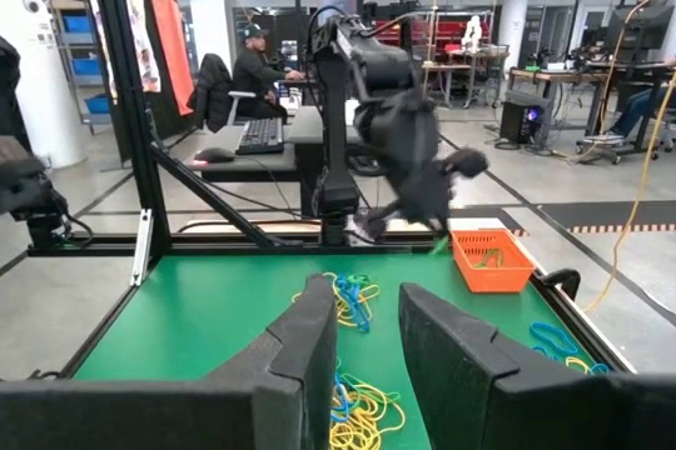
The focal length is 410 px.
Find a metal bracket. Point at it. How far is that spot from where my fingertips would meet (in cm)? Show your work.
Where the fingertips would meet: pixel (371, 296), depth ≈ 10.9 cm
Metal bracket: pixel (145, 216), depth ≈ 78.1 cm
Ahead = object depth − fingertip depth = 78.1 − 10.9 = 67.2 cm
Right of the fingertips ≈ -36.8 cm
Down from the fingertips ≈ -3.8 cm
Total distance = √(ahead² + right² + down²) = √(67.2² + (-36.8)² + (-3.8)²) = 76.7 cm
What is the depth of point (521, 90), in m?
4.849
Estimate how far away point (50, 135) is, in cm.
354.8
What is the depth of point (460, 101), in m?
5.454
